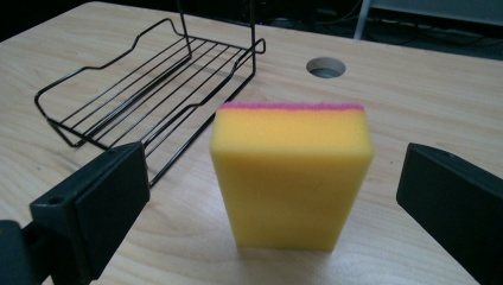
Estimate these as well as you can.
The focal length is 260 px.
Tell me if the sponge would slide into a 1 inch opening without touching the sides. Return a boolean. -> False
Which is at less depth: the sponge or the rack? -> The sponge
